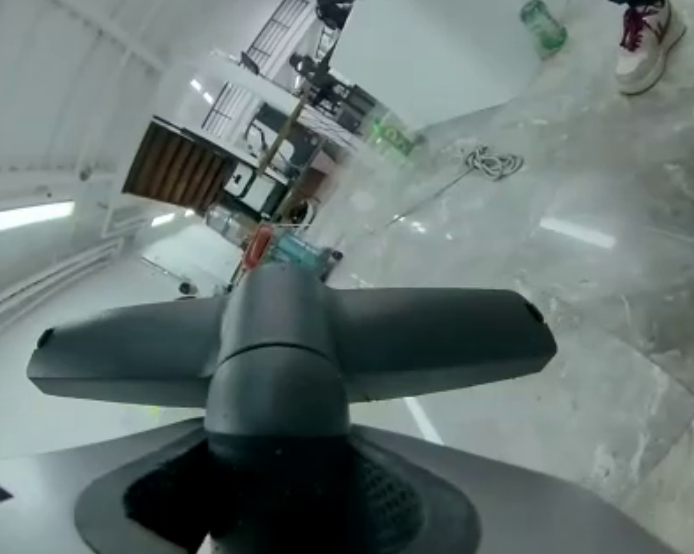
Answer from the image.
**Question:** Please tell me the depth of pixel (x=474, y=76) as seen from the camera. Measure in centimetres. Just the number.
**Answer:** 74.0

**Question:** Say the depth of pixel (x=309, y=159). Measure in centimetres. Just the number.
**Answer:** 341.0

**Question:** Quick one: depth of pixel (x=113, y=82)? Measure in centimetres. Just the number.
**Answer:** 187.4

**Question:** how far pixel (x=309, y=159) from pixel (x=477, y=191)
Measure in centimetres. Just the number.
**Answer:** 311.7

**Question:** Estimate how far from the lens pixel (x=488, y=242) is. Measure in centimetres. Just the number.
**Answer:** 59.6

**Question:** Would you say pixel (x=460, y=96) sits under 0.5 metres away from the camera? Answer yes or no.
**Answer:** No

